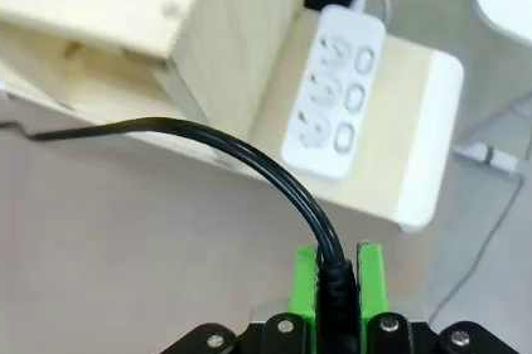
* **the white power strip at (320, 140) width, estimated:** 67 millimetres.
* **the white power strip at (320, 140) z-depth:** 435 millimetres.
